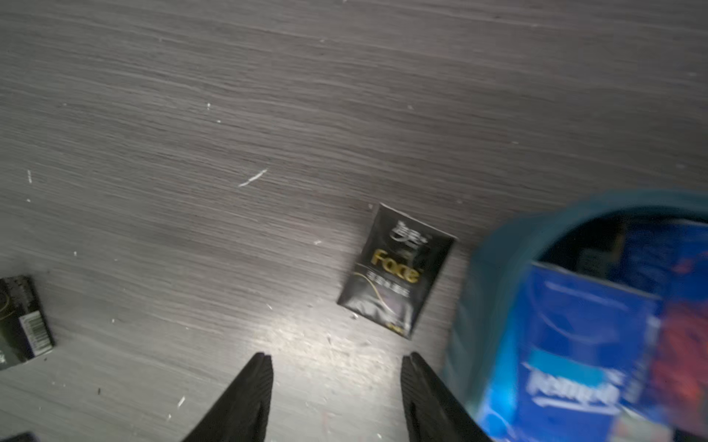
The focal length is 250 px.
Prompt: Which horizontal side of the black packet near [406, 247] does the robot's hand occupy in the photo?
Response: left

Prompt: one word, left or right: which side of the blue packet near [571, 346] is the black packet near [406, 247] on in the picture?
Response: left

Prompt: The blue packet near [571, 346] is the goal; which way does the black packet near [406, 247] move relative to the camera: farther or closer?
Response: closer

